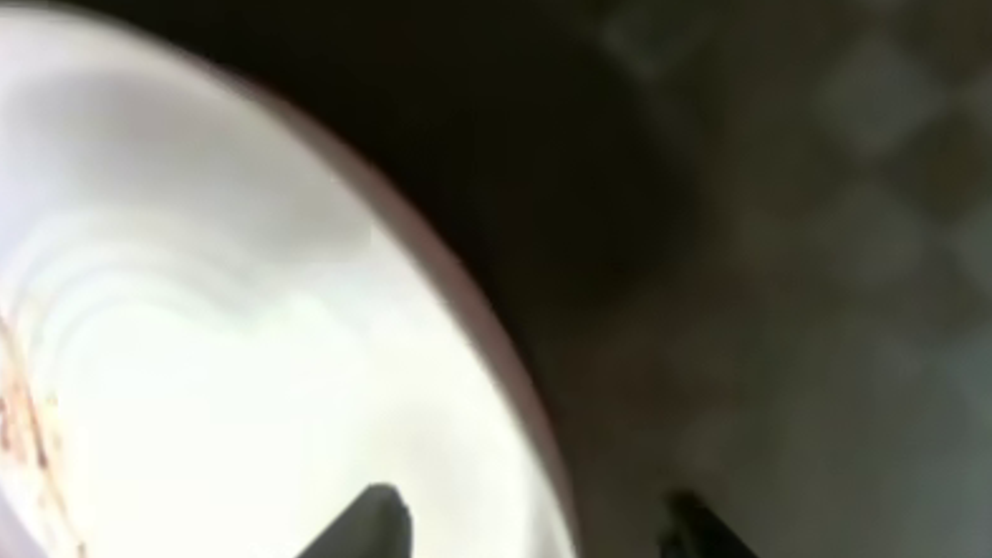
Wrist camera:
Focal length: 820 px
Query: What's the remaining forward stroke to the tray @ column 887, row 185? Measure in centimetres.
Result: 3 centimeters
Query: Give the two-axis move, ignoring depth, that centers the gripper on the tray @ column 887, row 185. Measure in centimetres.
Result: right 5 centimeters, up 3 centimeters
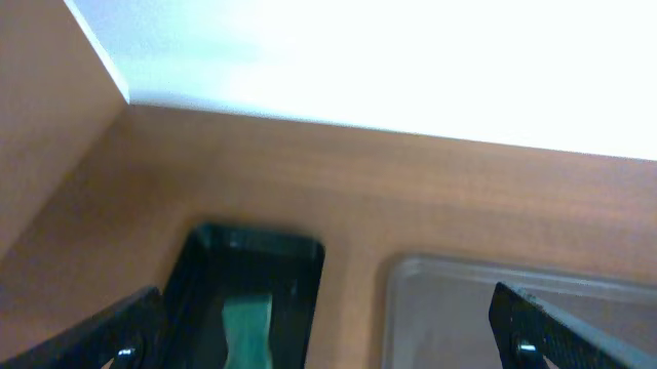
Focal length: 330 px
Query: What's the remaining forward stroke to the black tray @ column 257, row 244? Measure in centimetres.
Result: 31 centimeters
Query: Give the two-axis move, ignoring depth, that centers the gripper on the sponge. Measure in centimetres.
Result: left 9 centimeters, down 24 centimeters
